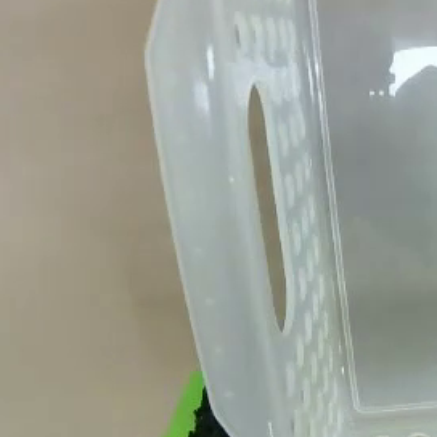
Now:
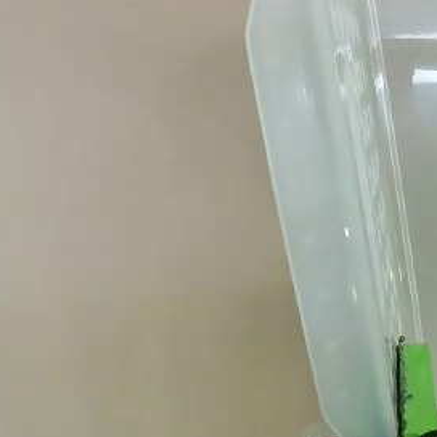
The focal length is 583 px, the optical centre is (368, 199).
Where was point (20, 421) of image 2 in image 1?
out of view
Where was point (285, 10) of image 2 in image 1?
moved
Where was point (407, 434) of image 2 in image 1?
on the gripper
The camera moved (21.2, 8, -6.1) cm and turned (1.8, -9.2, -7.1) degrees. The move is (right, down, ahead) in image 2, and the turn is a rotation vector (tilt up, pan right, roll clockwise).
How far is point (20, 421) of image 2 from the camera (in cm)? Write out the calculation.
In image 1: out of view, so can't triangulate
Depth by eye ≈ 28.3 cm
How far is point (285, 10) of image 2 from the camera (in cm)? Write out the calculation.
In image 1: it moved, so can't triangulate
Depth by eye ≈ 8.6 cm
